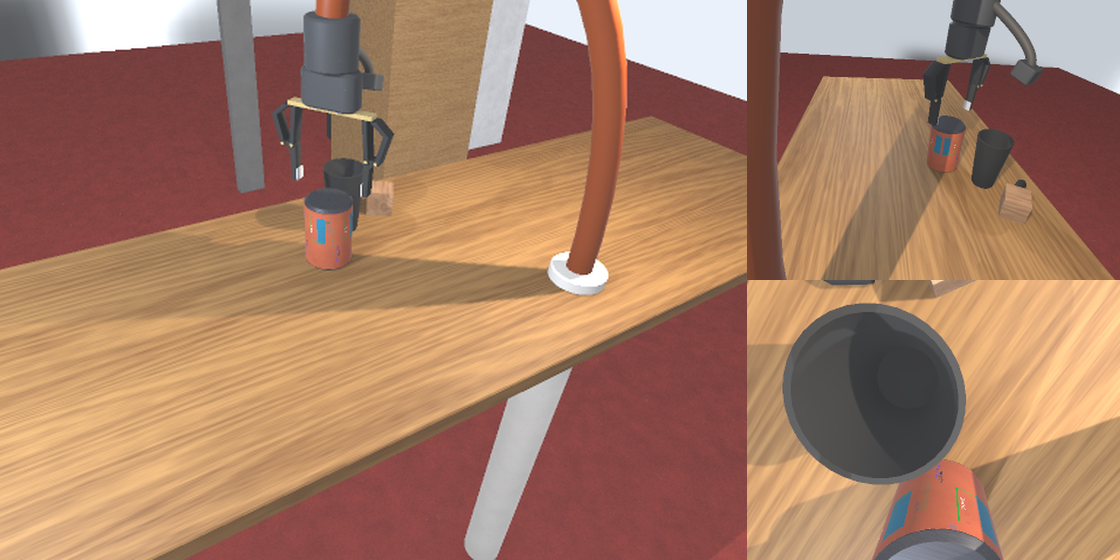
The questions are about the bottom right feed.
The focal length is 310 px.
The estimated depth of the cup at (874, 393) from the camera is 22.3 centimeters.
Of point (841, 383) and point (1002, 304), the one in front from the camera's view is point (841, 383).
The range from the camera to point (764, 503) is 26.4 centimeters.
The Euclidean distance from the cup at (874, 393) to point (778, 449) measures 9.4 centimeters.
The distance from the camera to point (1015, 413) is 24.0 centimeters.
The distance from the camera to point (1091, 394) comes out to 23.4 centimeters.
Relative to the camera, point (778, 449) sits at a depth of 25.4 centimeters.
